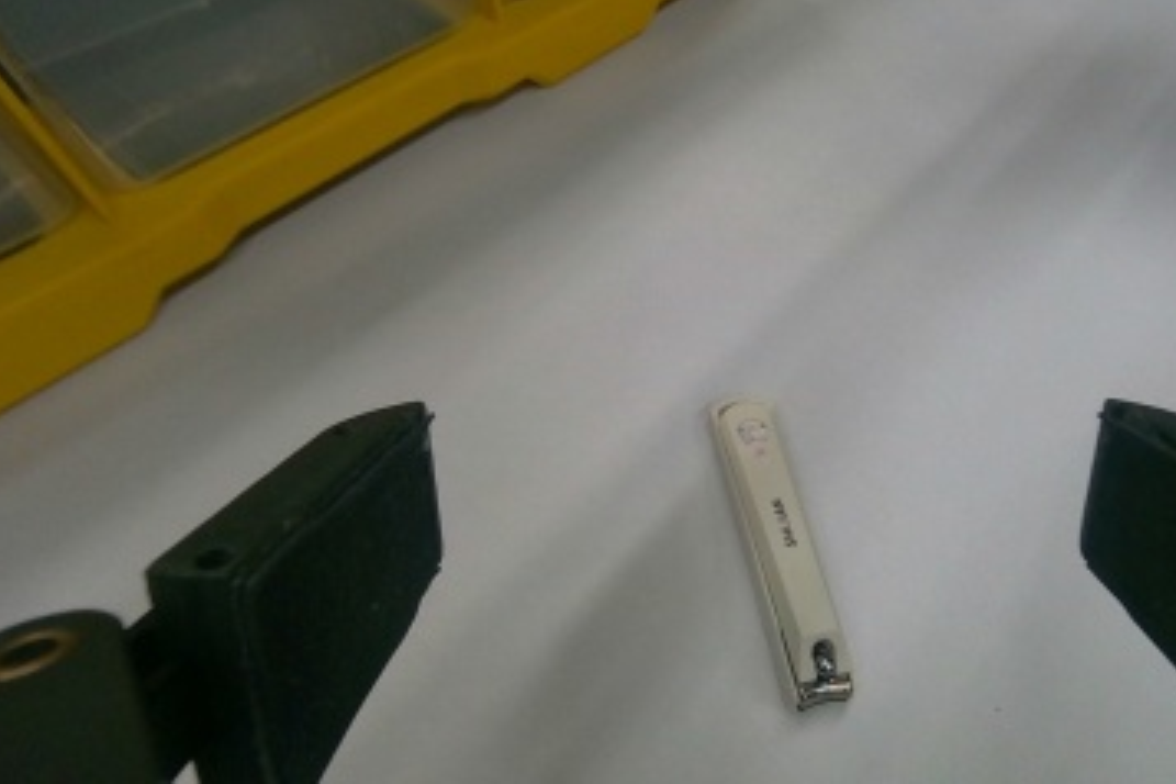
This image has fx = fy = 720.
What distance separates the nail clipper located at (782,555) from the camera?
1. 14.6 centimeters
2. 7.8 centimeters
1

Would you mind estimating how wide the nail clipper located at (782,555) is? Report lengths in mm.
14 millimeters

